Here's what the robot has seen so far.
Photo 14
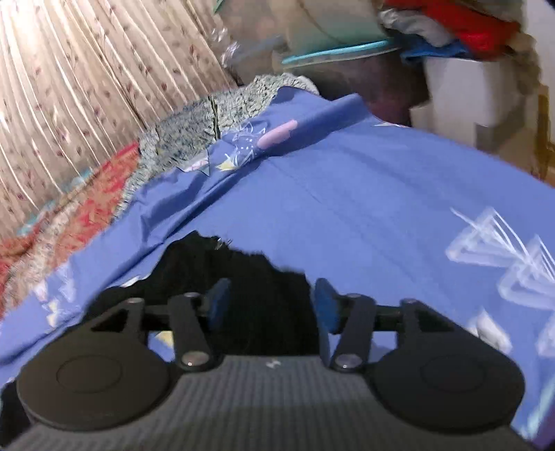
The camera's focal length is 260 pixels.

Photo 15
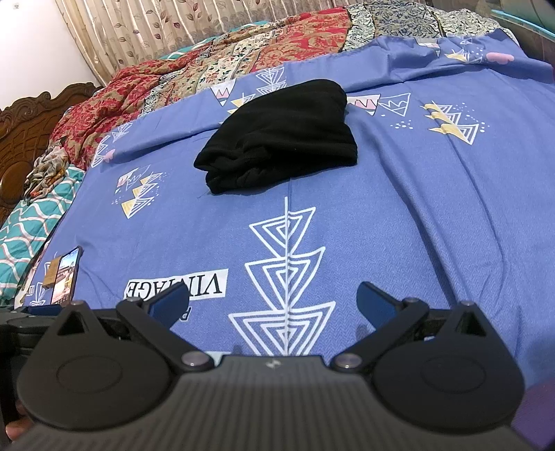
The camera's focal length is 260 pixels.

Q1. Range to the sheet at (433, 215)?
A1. 21.6 cm

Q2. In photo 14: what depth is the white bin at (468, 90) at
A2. 25.5 cm

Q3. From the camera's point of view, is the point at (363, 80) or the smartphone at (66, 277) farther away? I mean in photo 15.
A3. the point at (363, 80)

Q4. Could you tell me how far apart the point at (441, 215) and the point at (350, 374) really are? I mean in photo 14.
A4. 22.6 cm

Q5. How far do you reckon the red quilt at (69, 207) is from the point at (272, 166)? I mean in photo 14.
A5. 74.2 cm

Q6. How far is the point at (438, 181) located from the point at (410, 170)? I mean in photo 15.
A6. 3.7 cm

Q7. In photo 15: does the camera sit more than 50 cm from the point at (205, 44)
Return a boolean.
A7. true

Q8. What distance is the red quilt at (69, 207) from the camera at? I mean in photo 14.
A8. 69.4 cm

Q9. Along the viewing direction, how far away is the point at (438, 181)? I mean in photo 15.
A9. 24.4 cm

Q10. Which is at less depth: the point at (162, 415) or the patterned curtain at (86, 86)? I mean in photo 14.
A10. the point at (162, 415)

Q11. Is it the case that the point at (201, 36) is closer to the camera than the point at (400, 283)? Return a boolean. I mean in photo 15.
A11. false

